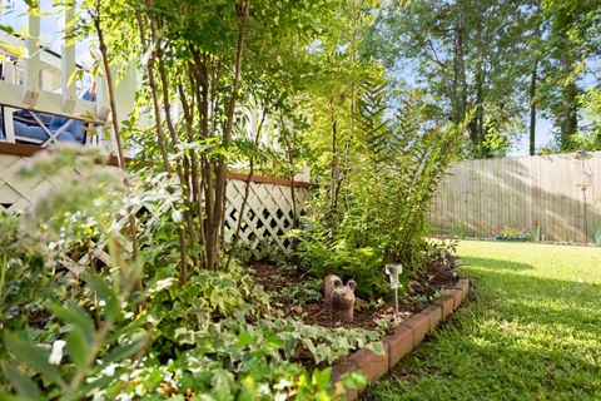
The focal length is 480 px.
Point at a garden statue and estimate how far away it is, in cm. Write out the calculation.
Location: (339, 297)
Edge pixels: (332, 275), (347, 321)
Size in pixels = sqrt((347 - 332)^2 + (321 - 275)^2) = 48 px
Actual size: about 30.9 cm
Depth = focal length * actual size / size in pixels = 480 * 30.9 / 48 = 309.0 cm
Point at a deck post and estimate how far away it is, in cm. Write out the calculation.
Location: (33, 59)
Edge pixels: (30, 105), (34, 8)
Size in pixels = sqrt((34 - 30)^2 + (105 - 8)^2) = 97 px
Actual size: about 64.1 cm
Depth = focal length * actual size / size in pixels = 480 * 64.1 / 97 = 317.2 cm
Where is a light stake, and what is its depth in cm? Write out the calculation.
Location: (395, 281)
Edge pixels: (393, 263), (396, 313)
Size in pixels = sqrt((396 - 393)^2 + (313 - 263)^2) = 50 px
Actual size: about 32.2 cm
Depth = focal length * actual size / size in pixels = 480 * 32.2 / 50 = 309.1 cm
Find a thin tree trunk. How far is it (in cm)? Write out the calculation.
Location: (246, 192)
Edge pixels: (226, 270), (266, 108)
Size in pixels = sqrt((266 - 226)^2 + (270 - 108)^2) = 167 px
Actual size: about 109.0 cm
Depth = focal length * actual size / size in pixels = 480 * 109.0 / 167 = 313.3 cm
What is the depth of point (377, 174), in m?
3.699
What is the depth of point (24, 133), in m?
4.278
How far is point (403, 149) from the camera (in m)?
3.724
